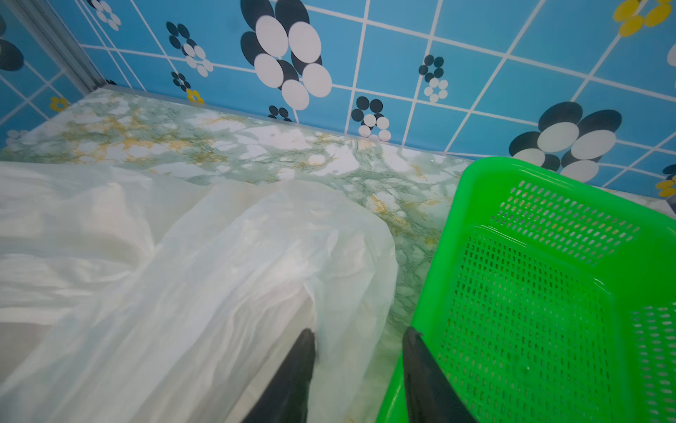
Query: Of the two, point (473, 328) and point (253, 130), which is closest to the camera? Answer in a sentence.
Result: Pretty sure it's point (473, 328).
Query: How far does point (524, 249) lie from the point of view of this shot? Tell me briefly.
Result: Looks like 32.6 cm.
Query: whats closer to the camera point (573, 261) or point (144, 23)
Answer in a sentence.
Result: I'd say point (573, 261).
Query: what is distance of point (478, 361) to the camera
Answer in a sentence.
Result: Point (478, 361) sits about 24.9 cm away.
Query: Based on this photo, what's the distance between point (573, 261) and point (144, 23)? Answer in a sentence.
Result: It comes to 76.7 cm.
Query: Depth reading at point (617, 323)? Tell me briefly.
Result: Depth: 27.6 cm.
